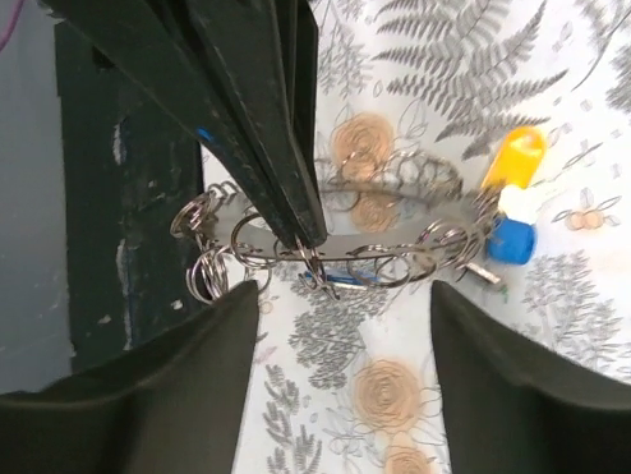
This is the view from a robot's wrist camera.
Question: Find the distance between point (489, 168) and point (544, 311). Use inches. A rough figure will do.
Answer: 3in.

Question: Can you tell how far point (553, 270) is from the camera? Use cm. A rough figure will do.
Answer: 25cm.

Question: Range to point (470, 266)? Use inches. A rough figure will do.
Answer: 11in.

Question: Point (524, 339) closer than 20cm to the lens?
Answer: Yep.

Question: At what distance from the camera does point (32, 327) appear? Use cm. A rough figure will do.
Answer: 40cm.

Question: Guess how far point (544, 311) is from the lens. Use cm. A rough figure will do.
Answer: 25cm.

